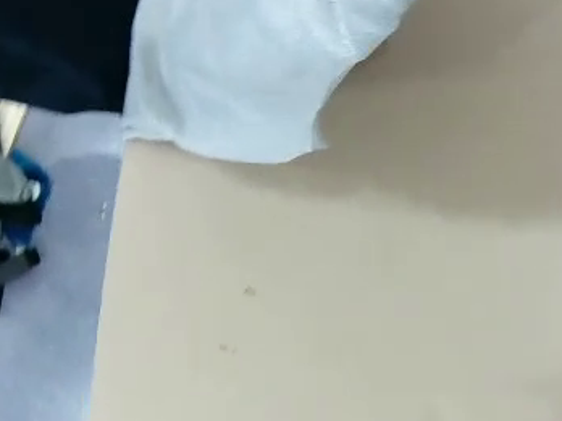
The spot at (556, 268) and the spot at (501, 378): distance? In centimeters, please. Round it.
roughly 9cm
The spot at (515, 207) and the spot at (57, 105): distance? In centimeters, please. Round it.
roughly 51cm
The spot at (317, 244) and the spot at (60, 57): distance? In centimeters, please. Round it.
roughly 35cm
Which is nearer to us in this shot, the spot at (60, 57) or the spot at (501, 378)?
the spot at (501, 378)
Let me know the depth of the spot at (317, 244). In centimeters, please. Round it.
roughly 47cm
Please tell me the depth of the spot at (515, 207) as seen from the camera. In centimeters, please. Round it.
roughly 39cm
